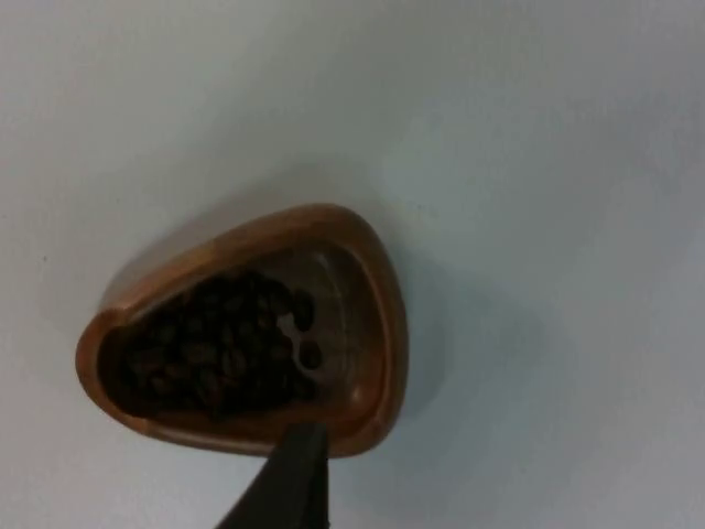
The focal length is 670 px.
Would it be wrong to deny that the beans is to the left of the cup, from the camera's perspective?
Answer:
yes
If a hand at the photo's centre retreats from the beans, does it go left or right?
Answer:
right
